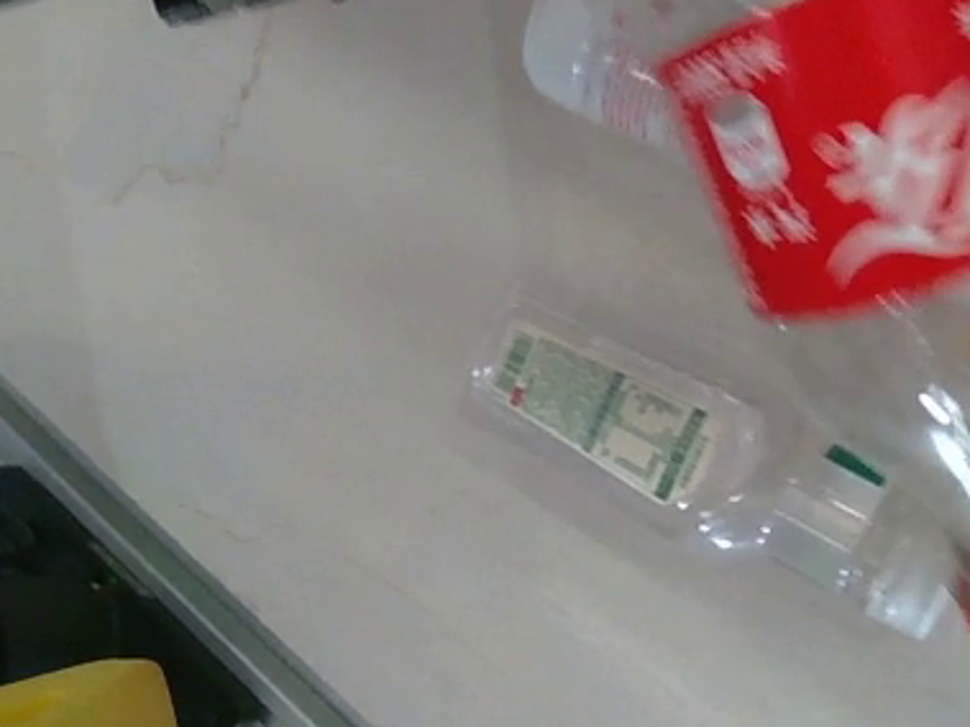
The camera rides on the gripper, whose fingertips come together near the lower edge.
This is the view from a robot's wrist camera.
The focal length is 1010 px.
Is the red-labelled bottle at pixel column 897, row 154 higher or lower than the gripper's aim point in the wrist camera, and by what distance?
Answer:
up 34 mm
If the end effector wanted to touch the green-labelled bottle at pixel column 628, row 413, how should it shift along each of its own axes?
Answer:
right 10 mm, down 78 mm and forward 192 mm
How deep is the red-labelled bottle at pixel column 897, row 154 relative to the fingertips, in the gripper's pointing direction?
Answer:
69 mm
